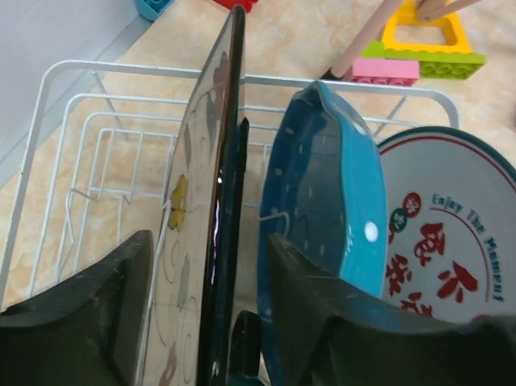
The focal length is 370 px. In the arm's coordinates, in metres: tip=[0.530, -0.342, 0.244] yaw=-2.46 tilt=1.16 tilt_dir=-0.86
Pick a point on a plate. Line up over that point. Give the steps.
Plate: at (472, 266)
Going straight down, the gripper lands at: (222, 279)
Gap right in the picture ≈ 0.152 m
Gap up in the picture ≈ -0.003 m
Picture right, in the arm's axes = (cos(yaw), sin(yaw)) = (cos(-2.46), sin(-2.46)) = (-0.777, -0.630)
Picture up, in the arm's axes = (-sin(yaw), cos(yaw)) = (0.630, -0.777)
Move = gap right * picture right + gap up * picture up = 0.152 * (-0.777, -0.630) + (-0.003) * (0.630, -0.777) = (-0.120, -0.093) m
Goal = tip + move = (0.530, -0.342) + (-0.120, -0.093) = (0.410, -0.435) m
Distance to move = sqrt((-0.120)^2 + (-0.093)^2) = 0.152 m
Lined up before moving (within 0.02 m)? 0.152 >= 0.02, so no
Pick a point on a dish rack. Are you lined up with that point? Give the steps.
Dish rack: at (109, 133)
Going straight down, the gripper lands at: (222, 279)
Gap right in the picture ≈ -0.117 m
Gap up in the picture ≈ 0.151 m
Picture right, in the arm's axes = (cos(yaw), sin(yaw)) = (cos(-2.46), sin(-2.46)) = (-0.777, -0.630)
Picture up, in the arm's axes = (-sin(yaw), cos(yaw)) = (0.630, -0.777)
Move = gap right * picture right + gap up * picture up = -0.117 * (-0.777, -0.630) + 0.151 * (0.630, -0.777) = (0.186, -0.044) m
Goal = tip + move = (0.530, -0.342) + (0.186, -0.044) = (0.716, -0.386) m
Distance to move = sqrt(0.186^2 + (-0.044)^2) = 0.191 m
Lined up (within 0.02 m)? 0.191 >= 0.02, so no
